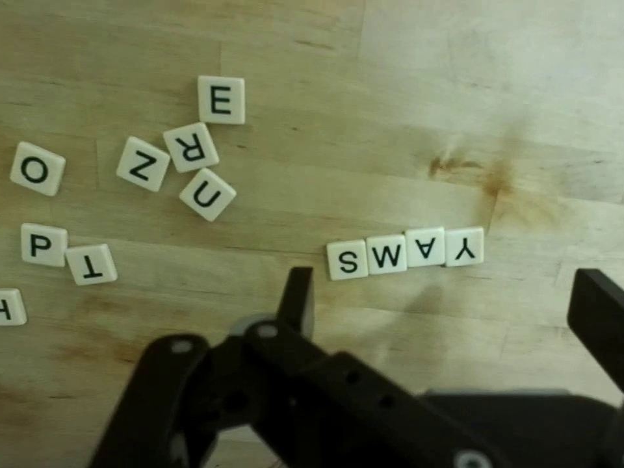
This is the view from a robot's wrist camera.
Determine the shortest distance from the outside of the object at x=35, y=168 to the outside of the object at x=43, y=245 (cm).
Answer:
1.5
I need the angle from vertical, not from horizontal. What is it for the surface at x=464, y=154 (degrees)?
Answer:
90
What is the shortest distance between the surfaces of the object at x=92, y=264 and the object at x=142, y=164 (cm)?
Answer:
3.5
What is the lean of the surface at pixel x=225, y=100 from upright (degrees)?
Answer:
90
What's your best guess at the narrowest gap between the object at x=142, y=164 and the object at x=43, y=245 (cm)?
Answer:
3.9
